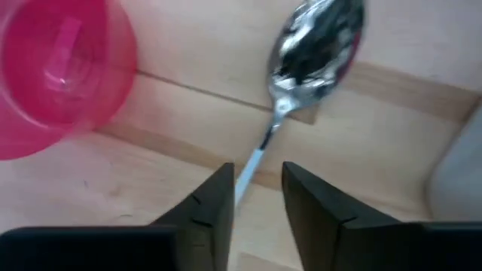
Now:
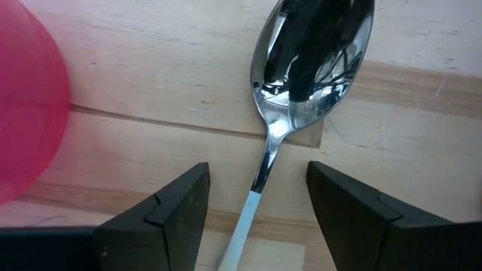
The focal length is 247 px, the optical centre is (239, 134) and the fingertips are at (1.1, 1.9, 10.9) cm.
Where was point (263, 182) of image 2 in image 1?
[267, 144]
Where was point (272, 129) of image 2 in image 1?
[278, 105]
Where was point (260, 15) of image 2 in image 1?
[283, 15]
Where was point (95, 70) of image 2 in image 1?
[156, 45]
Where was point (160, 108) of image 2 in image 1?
[199, 79]
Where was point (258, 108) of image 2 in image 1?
[270, 88]
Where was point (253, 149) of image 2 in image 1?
[263, 118]
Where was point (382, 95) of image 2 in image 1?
[370, 90]
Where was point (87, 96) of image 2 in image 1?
[148, 64]
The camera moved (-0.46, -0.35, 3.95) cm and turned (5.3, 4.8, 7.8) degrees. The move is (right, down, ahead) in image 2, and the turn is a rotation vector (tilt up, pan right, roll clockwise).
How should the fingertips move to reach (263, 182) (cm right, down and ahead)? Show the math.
Same point in image 1: (267, 144)
Lens distortion: small
With the camera's turn undone = (267, 144) rotated by (-5.3, -4.8, -7.8) degrees = (249, 164)
Parallax in y = 164 - 182 = -18 px
Pixels from centre = 164 - 134 = 30 px
Depth = (focal length · move down - pixels from centre · move ahead) / parallax = (247 · (-0.35) - 30 · 3.95) / (-18) = (-86.45 - 118.5) / (-18) = -204.95 / (-18) = 11.4 cm
Right of the camera = (x - centre x) · depth / focal length = (263 - 239) · 11.4 / 247 = 1.1 cm
Down from the camera = (y - centre y) · depth / focal length = (182 - 134) · 11.4 / 247 = 2.2 cm
Offset = (right, down, depth) - fingertips = (1.1, 2.2, 11.4) - (1.1, 1.9, 10.9) = (0.0, 0.3, 0.5) cm
Between the fingers? yes
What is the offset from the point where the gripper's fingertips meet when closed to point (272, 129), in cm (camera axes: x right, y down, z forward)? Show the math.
Same point in image 1: (278, 105)
Lens distortion: small
With the camera's turn undone = (278, 105) rotated by (-5.3, -4.8, -7.8) degrees = (254, 125)
Parallax in x = 254 - 272 = -18 px
Pixels from centre = 254 - 239 = 15 px
Depth = (focal length · move right - pixels from centre · move ahead) / parallax = (247 · (-0.46) - 15 · 3.95) / (-18) = (-113.62 - 59.25) / (-18) = -172.87 / (-18) = 9.6 cm
Right of the camera = (x - centre x) · depth / focal length = (272 - 239) · 9.6 / 247 = 1.3 cm
Down from the camera = (y - centre y) · depth / focal length = (129 - 134) · 9.6 / 247 = -0.2 cm
Offset = (right, down, depth) - fingertips = (1.3, -0.2, 9.6) - (1.1, 1.9, 10.9) = (0.2, -2.1, -1.3) cm
Between the fingers? no
